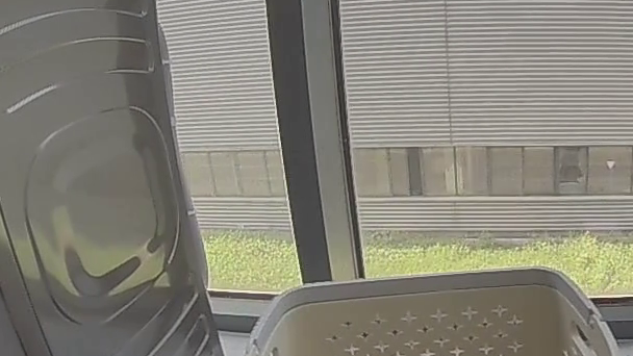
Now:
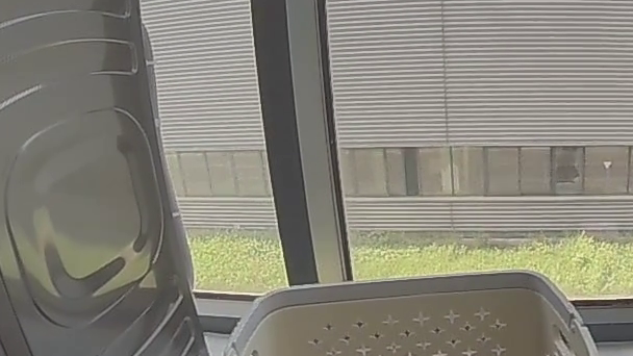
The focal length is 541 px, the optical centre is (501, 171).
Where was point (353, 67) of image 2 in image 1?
[359, 67]
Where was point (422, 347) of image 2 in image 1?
[439, 343]
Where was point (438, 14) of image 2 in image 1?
[448, 14]
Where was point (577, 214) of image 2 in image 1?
[580, 214]
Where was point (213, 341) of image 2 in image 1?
[230, 339]
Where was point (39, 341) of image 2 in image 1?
[54, 341]
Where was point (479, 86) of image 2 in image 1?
[488, 86]
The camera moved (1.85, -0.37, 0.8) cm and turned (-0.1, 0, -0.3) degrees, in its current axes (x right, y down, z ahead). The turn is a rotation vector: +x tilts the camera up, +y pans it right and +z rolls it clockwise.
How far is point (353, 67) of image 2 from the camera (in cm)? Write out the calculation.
Same point in image 1: (359, 67)
Lens distortion: small
Corrected for the turn = (359, 67) rotated by (0.1, 0, 0.3) degrees = (360, 65)
Shift in x = 360 - 353 = 7 px, too small to triangulate
Estimated depth ~ 100.2 cm
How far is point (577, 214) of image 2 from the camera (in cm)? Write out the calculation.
Same point in image 1: (580, 214)
Lens distortion: small
Corrected for the turn = (580, 214) rotated by (0.1, 0, 0.3) degrees = (580, 213)
Shift in x = 580 - 577 = 3 px, too small to triangulate
Estimated depth ~ 109.7 cm
